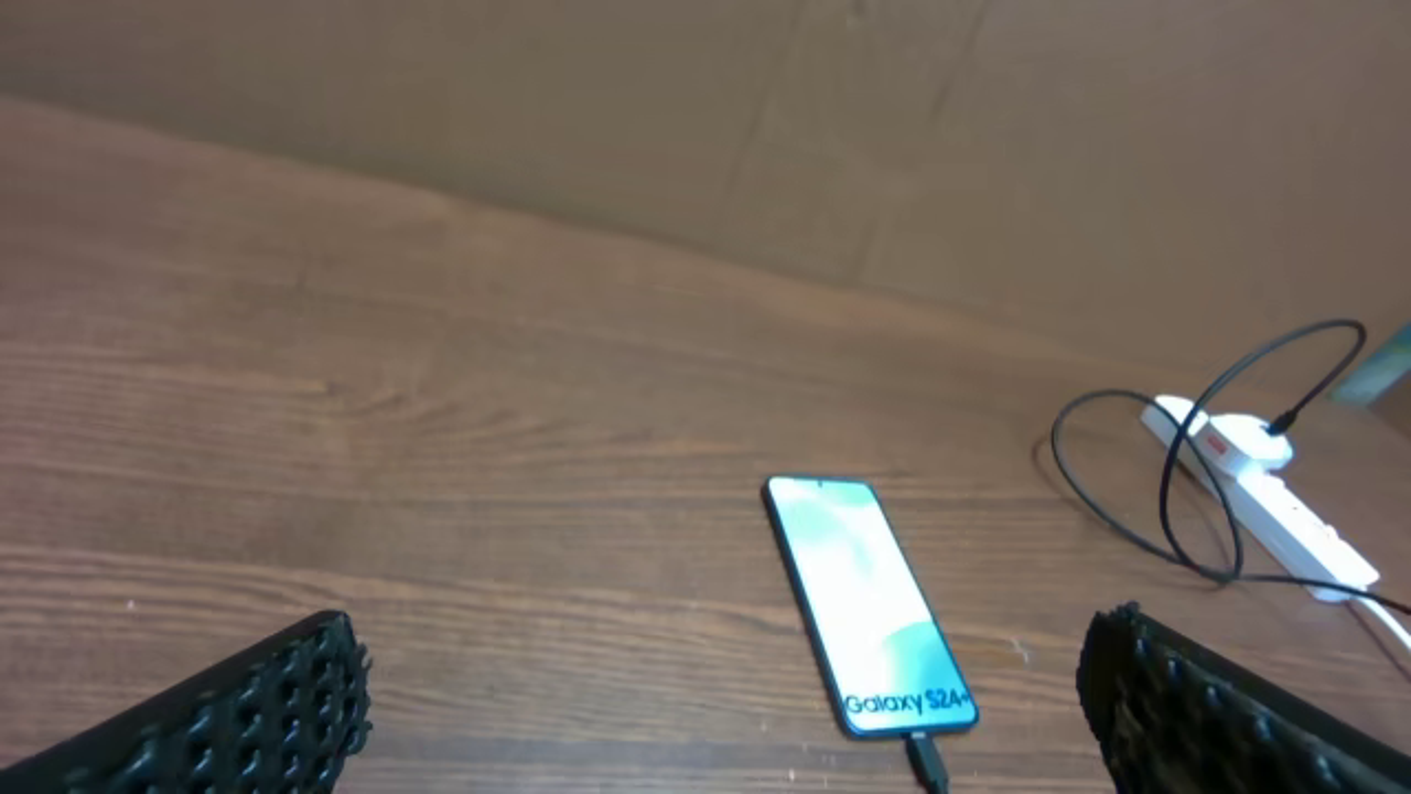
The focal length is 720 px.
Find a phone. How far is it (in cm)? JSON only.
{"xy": [894, 680], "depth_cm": 34.9}
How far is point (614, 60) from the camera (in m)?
0.55
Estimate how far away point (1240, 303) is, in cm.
77.0
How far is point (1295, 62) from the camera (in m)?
0.60
